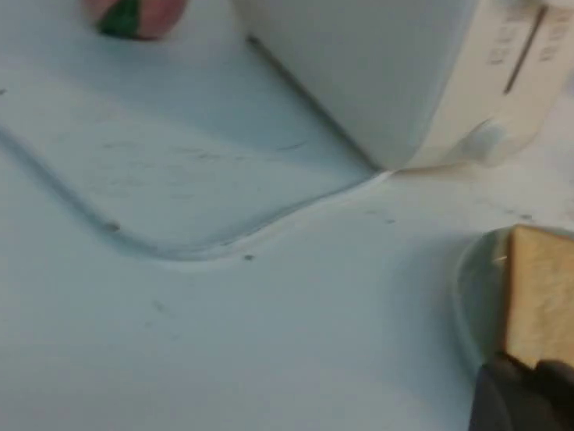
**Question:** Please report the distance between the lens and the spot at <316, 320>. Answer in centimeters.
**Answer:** Depth: 34.0 centimeters.

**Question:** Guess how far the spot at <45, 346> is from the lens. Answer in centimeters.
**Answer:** It's about 27.6 centimeters away.

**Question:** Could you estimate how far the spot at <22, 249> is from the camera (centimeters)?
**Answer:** 31.2 centimeters.

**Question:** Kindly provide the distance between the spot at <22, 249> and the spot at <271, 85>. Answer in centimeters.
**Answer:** Best guess: 25.4 centimeters.

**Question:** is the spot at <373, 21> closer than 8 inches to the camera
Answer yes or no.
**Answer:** No.

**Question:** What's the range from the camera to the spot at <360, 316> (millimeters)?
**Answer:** The spot at <360, 316> sits about 352 millimeters away.

